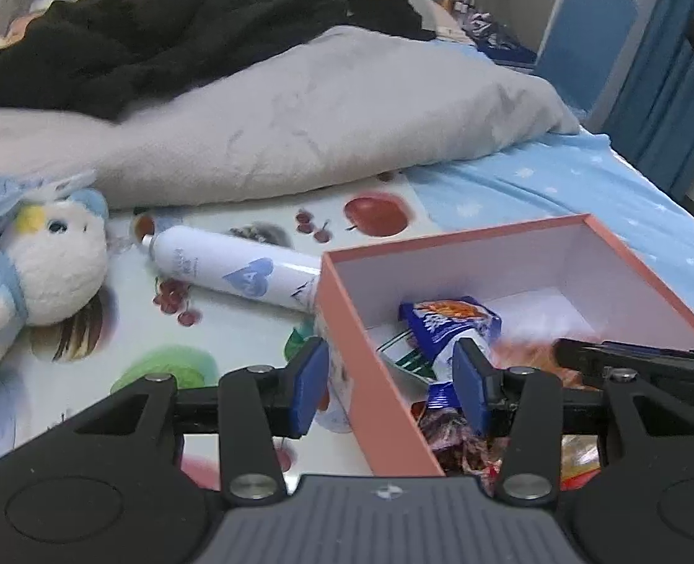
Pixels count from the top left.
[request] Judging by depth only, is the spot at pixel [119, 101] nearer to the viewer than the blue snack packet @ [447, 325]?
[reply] no
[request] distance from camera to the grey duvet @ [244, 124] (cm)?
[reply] approx. 60.2 centimetres
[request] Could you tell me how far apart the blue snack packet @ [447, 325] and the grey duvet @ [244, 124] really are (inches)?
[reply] approx. 15.4 inches
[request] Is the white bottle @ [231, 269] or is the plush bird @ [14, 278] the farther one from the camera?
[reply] the white bottle
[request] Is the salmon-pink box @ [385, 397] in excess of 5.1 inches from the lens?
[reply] yes
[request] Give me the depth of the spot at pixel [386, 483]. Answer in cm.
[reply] approx. 6.4 centimetres
